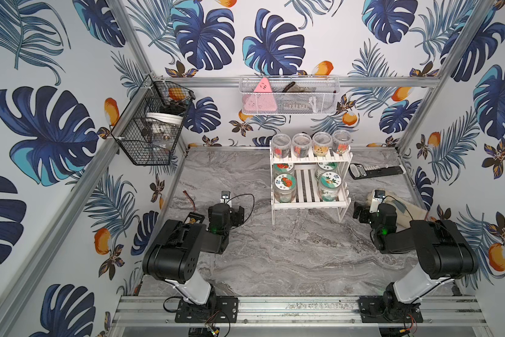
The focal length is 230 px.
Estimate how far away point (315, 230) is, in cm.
94.5
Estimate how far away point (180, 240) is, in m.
0.541
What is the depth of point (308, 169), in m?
0.985
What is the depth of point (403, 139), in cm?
121.0
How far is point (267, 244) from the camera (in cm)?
91.0
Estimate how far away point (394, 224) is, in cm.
75.3
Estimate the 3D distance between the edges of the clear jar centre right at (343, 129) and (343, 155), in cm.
9.5
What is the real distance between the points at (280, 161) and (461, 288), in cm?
83.1
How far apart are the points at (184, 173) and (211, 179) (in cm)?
14.8
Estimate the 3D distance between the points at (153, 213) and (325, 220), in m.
0.752
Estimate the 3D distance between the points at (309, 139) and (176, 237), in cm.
51.1
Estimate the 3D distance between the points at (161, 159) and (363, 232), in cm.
82.1
